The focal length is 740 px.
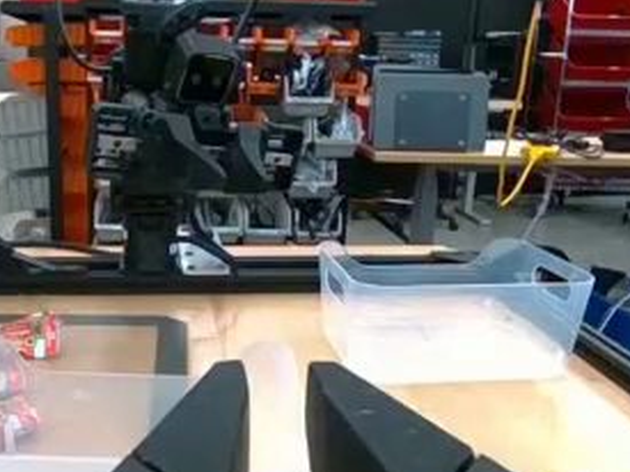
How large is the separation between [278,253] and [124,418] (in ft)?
1.475

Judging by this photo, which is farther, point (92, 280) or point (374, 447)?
point (92, 280)

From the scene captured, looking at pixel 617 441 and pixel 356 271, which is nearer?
pixel 617 441

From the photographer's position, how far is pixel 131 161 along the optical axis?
55.7cm

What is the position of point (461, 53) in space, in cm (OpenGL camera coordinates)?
(77.9, 99.5, -426.2)

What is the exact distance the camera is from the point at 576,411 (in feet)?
1.819

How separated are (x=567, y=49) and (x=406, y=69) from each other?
1.846m

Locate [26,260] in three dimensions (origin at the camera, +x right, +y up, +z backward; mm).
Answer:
(-296, -24, -727)

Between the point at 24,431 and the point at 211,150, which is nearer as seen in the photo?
the point at 24,431

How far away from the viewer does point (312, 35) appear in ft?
7.605

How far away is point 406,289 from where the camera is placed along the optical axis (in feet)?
1.860

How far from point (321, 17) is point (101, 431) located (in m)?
2.031

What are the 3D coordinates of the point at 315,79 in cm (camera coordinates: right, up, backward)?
(-1.0, 48.0, -232.2)

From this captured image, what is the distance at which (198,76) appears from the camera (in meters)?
0.585

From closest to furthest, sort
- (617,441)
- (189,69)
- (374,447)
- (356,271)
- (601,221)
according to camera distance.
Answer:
(374,447)
(617,441)
(189,69)
(356,271)
(601,221)

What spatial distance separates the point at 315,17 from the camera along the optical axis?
229.2 centimetres

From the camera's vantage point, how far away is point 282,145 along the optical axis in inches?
24.99

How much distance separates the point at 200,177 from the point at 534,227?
11.511ft

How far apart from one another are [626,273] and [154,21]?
2868mm

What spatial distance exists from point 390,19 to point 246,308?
3672 mm

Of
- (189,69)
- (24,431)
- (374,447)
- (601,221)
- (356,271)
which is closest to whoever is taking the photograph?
(374,447)

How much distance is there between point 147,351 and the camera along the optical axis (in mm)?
598

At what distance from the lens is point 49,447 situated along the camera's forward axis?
433 millimetres
